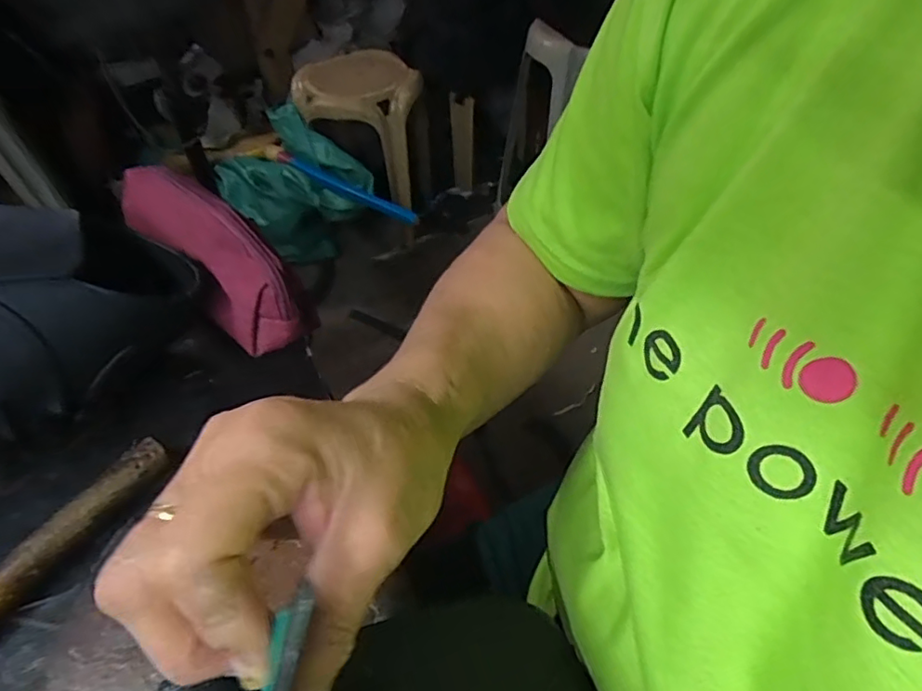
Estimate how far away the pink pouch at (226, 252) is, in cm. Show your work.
Edge pixels: (135, 166), (295, 341)
Real size ≈ 18.5 cm
Apparent size = √((295 − 135)² + (341 − 166)²) = 237 px
Focal length ≈ 600 px
Distance = focal length × real size ÷ apparent size = 600 × 18.5 ÷ 237 = 46.8 cm
